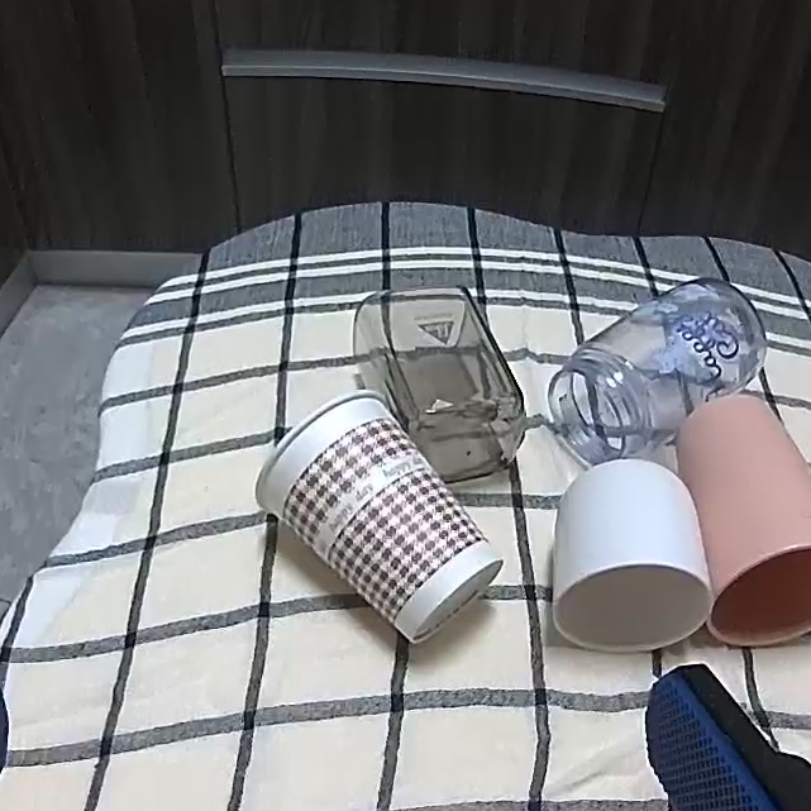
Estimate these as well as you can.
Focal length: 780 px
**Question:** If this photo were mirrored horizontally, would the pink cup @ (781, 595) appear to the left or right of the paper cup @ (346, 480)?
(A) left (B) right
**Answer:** A

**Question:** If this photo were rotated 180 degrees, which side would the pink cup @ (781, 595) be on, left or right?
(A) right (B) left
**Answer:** B

